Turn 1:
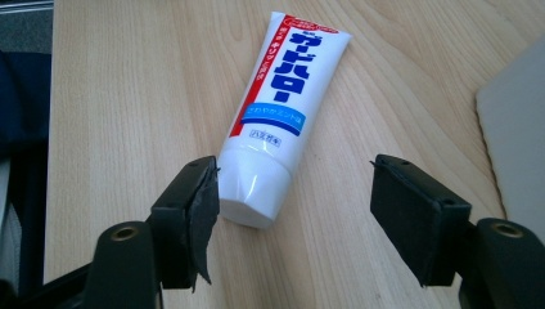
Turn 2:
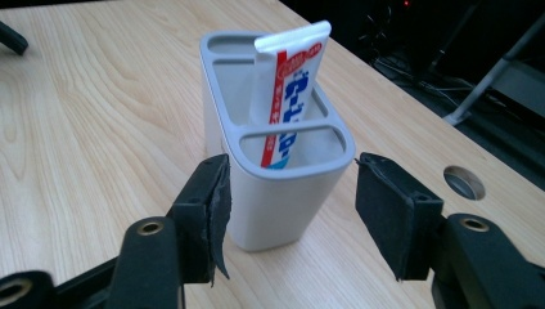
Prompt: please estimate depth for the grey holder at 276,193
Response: approximately 0.168 metres

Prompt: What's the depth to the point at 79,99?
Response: approximately 0.312 metres

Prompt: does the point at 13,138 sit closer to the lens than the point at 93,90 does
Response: yes

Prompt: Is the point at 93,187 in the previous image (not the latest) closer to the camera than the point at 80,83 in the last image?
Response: yes

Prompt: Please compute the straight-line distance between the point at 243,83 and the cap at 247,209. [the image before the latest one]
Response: approximately 0.100 metres

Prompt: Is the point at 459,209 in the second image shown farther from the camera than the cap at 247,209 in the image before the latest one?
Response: yes

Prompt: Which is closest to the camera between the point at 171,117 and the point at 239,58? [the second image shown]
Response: the point at 239,58

